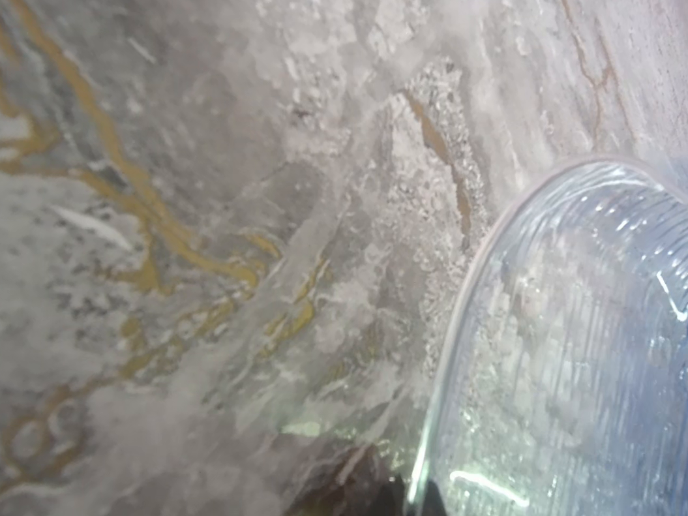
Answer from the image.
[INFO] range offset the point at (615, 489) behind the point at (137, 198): 2.9 inches.
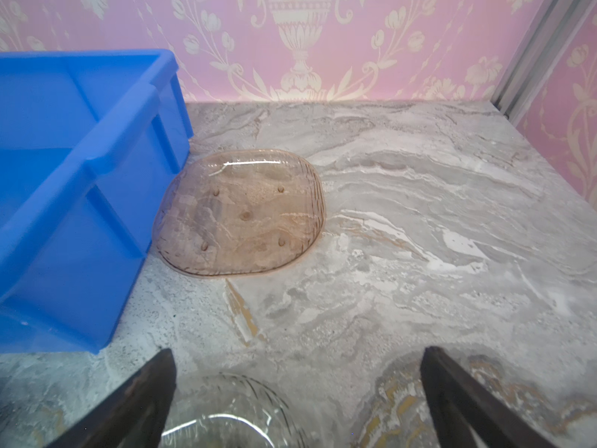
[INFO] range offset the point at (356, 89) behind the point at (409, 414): 10.1 inches.
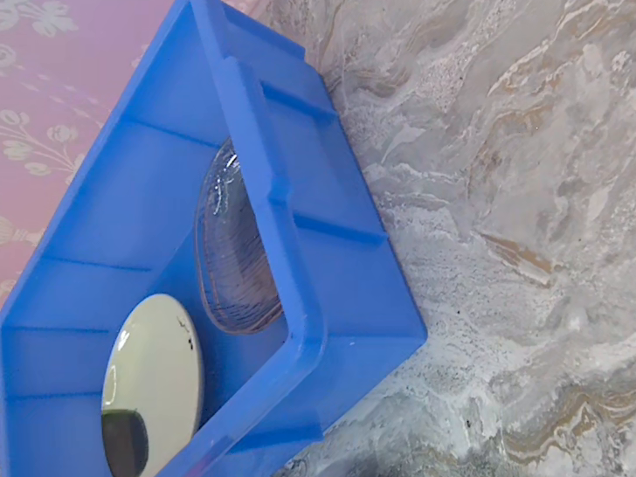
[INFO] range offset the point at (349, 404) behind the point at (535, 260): 3.3 inches.
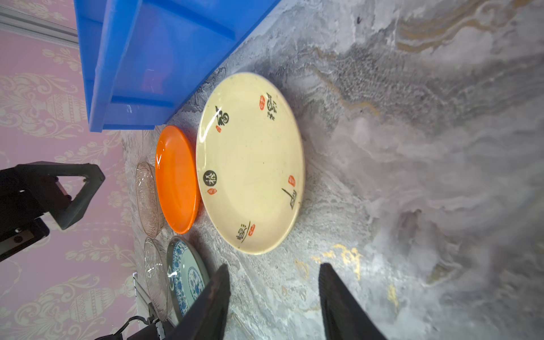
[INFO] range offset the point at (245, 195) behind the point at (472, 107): 4.3 inches.
